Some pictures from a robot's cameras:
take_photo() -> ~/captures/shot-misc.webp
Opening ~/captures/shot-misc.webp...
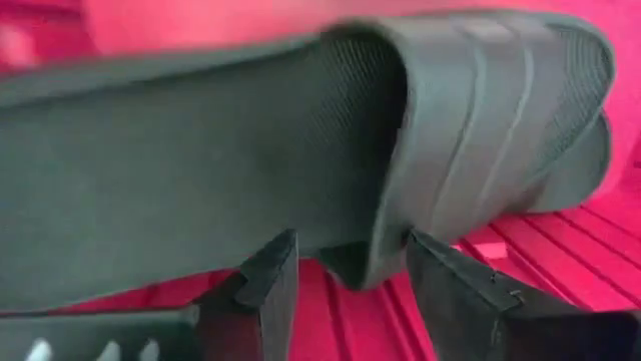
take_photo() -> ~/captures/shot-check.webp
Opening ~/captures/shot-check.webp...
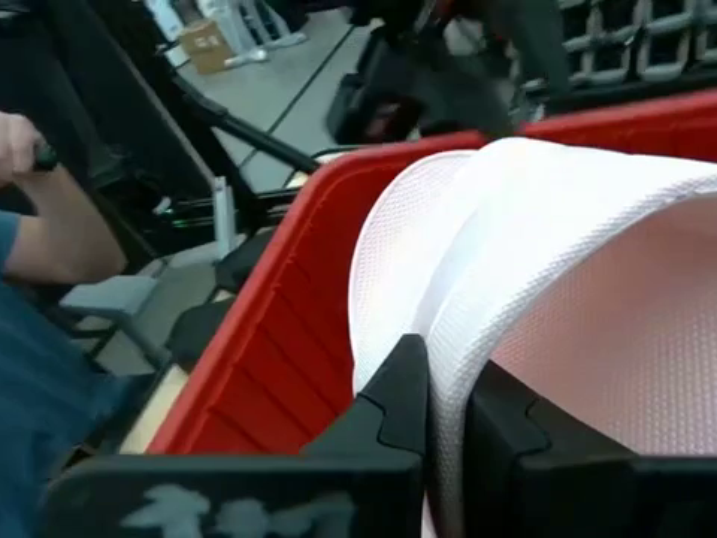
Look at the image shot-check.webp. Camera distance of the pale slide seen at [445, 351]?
86 millimetres.

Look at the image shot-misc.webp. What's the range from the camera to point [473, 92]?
105 millimetres.

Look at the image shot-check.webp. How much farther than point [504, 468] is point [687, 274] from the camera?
61 millimetres.

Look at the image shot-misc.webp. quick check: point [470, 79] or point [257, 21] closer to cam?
Point [470, 79].

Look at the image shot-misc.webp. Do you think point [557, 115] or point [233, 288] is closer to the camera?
Point [233, 288].

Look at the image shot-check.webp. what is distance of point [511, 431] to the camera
62 millimetres.

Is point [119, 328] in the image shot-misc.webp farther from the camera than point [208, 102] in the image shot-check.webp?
No.

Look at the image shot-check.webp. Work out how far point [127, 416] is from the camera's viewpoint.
623 millimetres.

